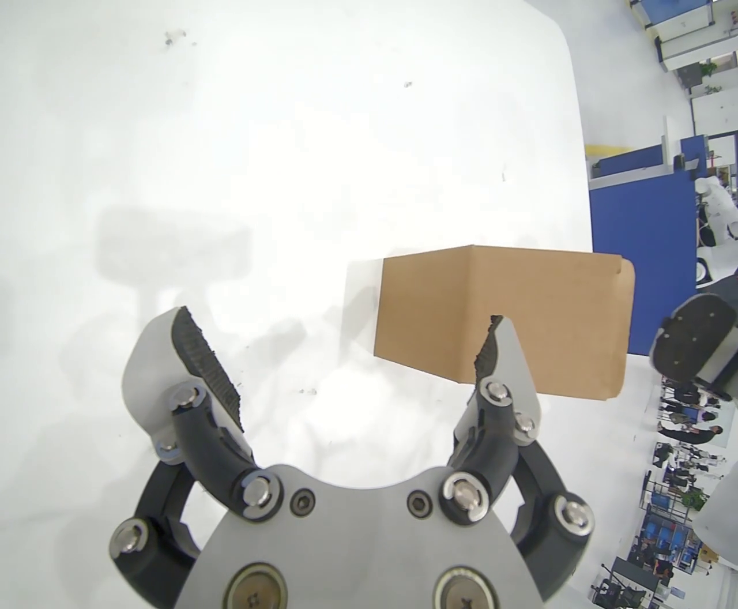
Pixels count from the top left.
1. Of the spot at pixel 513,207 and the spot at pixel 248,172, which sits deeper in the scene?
spot at pixel 513,207
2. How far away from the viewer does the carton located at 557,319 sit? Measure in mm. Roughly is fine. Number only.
144
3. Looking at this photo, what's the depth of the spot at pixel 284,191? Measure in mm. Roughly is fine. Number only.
174
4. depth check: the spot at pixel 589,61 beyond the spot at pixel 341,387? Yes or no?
Yes
